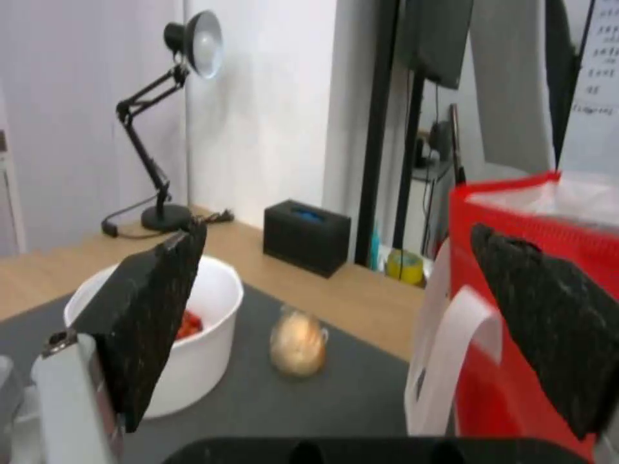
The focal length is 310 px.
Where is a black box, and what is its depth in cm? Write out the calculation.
Pixel: (306, 236)
Endpoints: (264, 225), (348, 250)
Apparent size = √((348 - 264)² + (250 - 225)²) = 88 px
True size ≈ 22.5 cm
Distance from the camera = focal length × true size / apparent size = 310 × 22.5 / 88 = 79.3 cm
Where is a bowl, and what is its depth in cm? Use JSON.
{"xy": [198, 358], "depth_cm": 39.5}
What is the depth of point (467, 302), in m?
0.177
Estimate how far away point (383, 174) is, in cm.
131.7
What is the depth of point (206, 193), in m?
1.103
